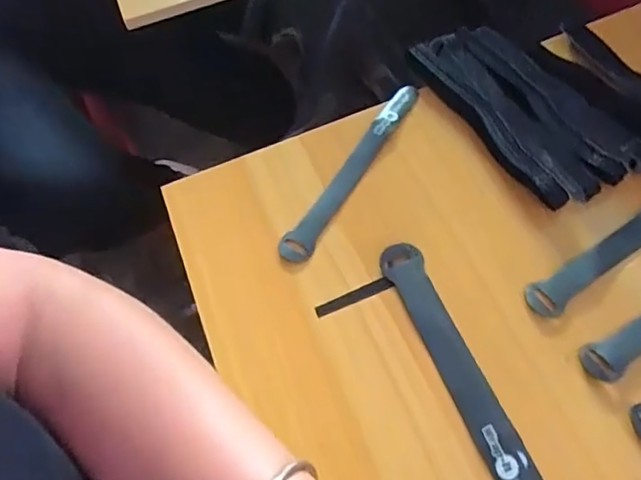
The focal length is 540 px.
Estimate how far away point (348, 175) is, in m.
0.445
